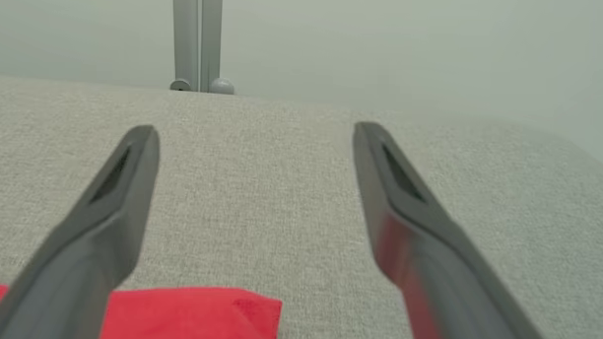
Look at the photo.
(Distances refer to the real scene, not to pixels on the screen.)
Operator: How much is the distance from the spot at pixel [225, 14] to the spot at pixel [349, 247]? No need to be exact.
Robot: 512 mm
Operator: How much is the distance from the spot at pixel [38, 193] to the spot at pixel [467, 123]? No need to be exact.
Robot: 392 mm
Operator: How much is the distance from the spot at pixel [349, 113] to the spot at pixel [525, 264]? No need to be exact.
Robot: 202 mm
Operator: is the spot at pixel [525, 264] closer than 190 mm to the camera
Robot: no
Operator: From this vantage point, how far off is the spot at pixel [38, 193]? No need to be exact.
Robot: 306 mm
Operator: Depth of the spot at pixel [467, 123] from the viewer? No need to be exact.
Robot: 500 mm
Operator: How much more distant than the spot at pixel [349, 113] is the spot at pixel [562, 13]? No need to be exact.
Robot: 237 mm
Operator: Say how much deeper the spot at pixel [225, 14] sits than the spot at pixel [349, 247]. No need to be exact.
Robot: 401 mm
